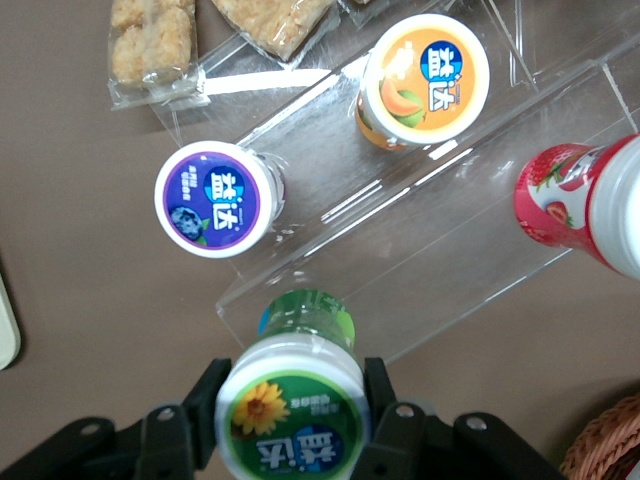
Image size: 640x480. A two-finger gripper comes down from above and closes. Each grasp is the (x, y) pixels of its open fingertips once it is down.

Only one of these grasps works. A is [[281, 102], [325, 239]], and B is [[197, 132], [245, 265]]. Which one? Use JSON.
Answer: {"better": "B", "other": "slips"}

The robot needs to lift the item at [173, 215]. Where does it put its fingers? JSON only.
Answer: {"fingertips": [[215, 125], [243, 265]]}

